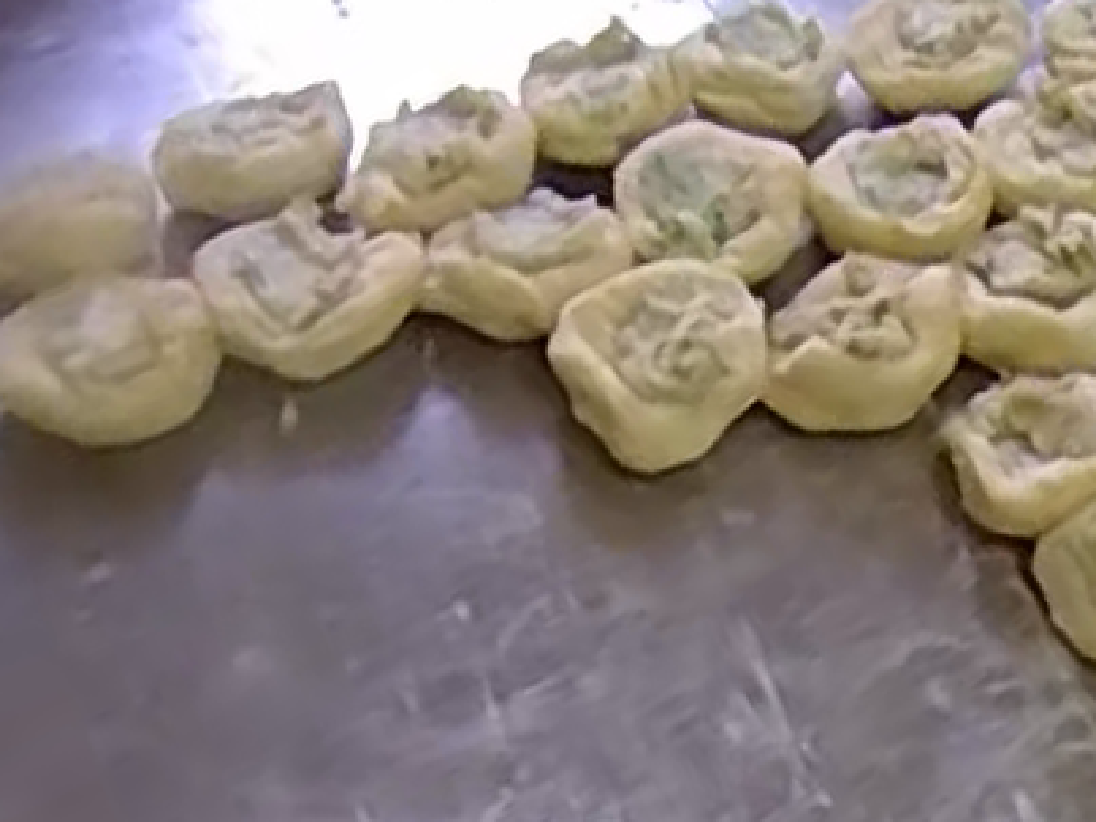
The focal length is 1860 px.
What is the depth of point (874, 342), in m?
0.454
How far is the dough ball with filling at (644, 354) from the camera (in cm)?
45.9
